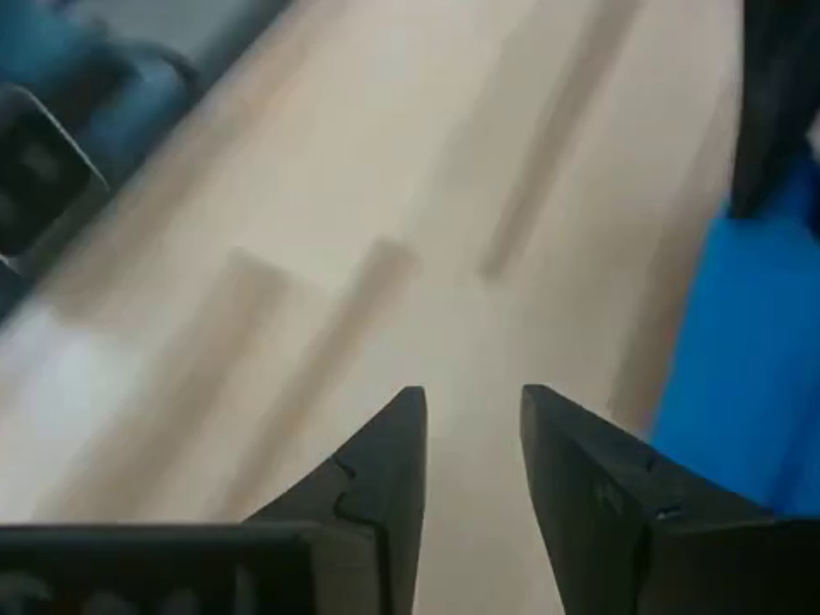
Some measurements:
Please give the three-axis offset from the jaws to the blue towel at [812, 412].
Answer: The arm brings its fingertips to the blue towel by translating the gripper 109 mm to the right, 31 mm down and 48 mm forward.
